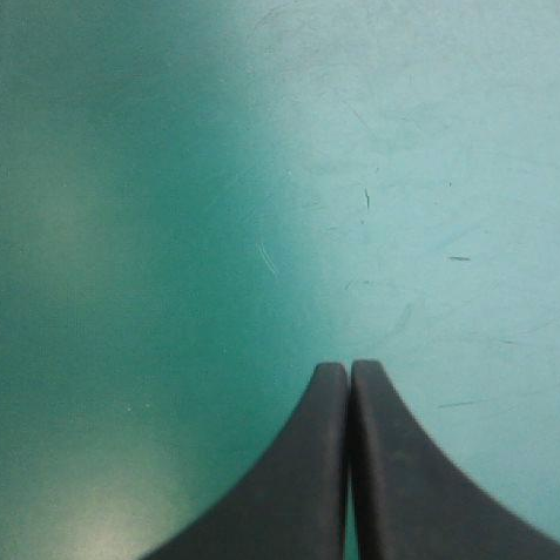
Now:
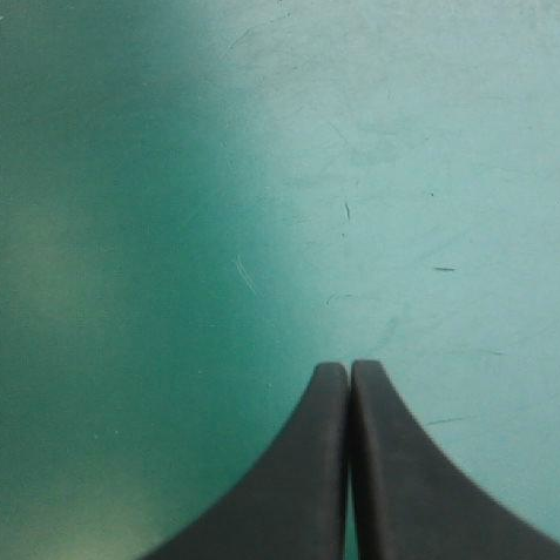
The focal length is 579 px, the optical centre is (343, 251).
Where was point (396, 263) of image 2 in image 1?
[412, 251]
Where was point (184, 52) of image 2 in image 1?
[208, 32]
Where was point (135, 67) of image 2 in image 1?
[159, 47]
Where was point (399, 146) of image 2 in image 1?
[419, 133]
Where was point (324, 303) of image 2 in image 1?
[342, 288]
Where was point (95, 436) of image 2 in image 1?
[126, 408]
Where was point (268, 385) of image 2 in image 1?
[288, 366]
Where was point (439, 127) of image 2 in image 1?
[459, 115]
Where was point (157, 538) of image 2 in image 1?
[184, 504]
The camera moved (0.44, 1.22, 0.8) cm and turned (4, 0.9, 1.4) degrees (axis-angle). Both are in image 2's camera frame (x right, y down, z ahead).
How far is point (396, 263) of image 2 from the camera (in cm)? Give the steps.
In image 1: (412, 251)
Lens distortion: small
With the camera's turn undone = (412, 251) rotated by (-4, -0.9, -1.4) degrees = (403, 290)
Parallax in y = 290 − 263 = 27 px
Pixels from centre = 290 − 251 = 39 px
Depth = (focal length × move down − pixels from centre × move ahead) / parallax = (579 × 1.22 − 39 × 0.8) / 27 = (706.38 − 31.2) / 27 = 675.18 / 27 = 25.0 cm
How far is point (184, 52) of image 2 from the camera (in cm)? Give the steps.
In image 1: (208, 32)
Lens distortion: small
With the camera's turn undone = (208, 32) rotated by (-4, -0.9, -1.4) degrees = (197, 80)
Parallax in y = 80 − 52 = 28 px
Pixels from centre = 80 − 251 = -171 px
Depth = (focal length × move down − pixels from centre × move ahead) / parallax = (579 × 1.22 − (-171) × 0.8) / 28 = (706.38 − (-136.8)) / 28 = 843.18 / 28 = 30.1 cm
